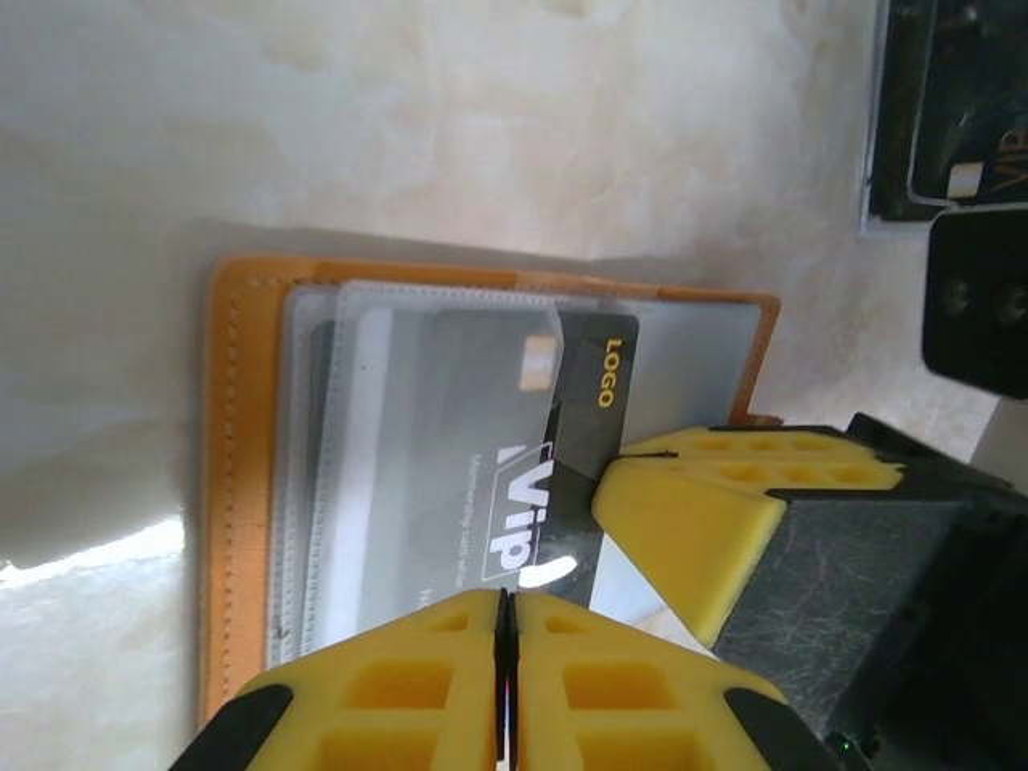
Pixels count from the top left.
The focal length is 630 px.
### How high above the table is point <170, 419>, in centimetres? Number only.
0.0

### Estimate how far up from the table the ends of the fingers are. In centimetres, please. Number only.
4.3

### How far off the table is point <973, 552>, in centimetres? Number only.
8.0

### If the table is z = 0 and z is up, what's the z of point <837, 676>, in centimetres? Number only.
6.9

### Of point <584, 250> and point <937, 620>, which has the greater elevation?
point <937, 620>

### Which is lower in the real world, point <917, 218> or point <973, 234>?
point <917, 218>

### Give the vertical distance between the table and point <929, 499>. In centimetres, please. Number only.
7.2

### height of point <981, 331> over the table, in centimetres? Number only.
6.2

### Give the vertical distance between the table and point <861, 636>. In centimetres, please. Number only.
7.0

